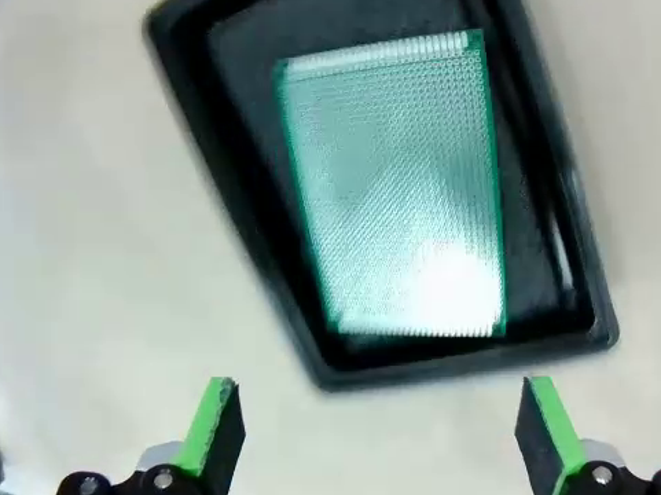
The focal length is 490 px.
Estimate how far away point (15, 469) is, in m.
0.509
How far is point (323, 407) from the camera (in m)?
0.267
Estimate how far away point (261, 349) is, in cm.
26.2
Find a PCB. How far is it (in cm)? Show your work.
Pixel: (400, 187)
Edges: (300, 209), (497, 179)
Apparent span = √((497 - 300)² + (209 - 179)²) = 199 px
Actual span ≈ 7.8 cm
Distance from the camera = focal length × actual span / apparent span = 490 × 7.8 / 199 = 19.2 cm
